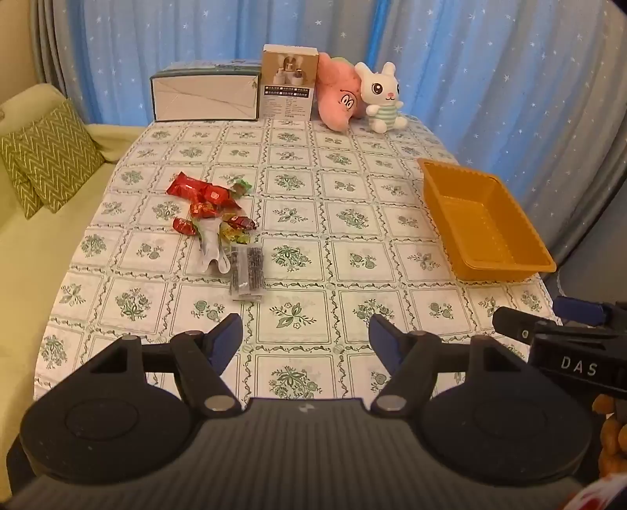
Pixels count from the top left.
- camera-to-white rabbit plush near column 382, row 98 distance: 0.651 meters.
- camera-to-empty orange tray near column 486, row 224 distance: 0.521 meters.
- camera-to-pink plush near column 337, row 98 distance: 0.669 meters.
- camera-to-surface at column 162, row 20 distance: 0.746 meters.
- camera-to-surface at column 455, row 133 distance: 0.943 meters.
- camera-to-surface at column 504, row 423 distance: 0.044 meters.
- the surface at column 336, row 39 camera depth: 0.723 meters.
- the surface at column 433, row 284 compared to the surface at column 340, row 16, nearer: The surface at column 433, row 284.
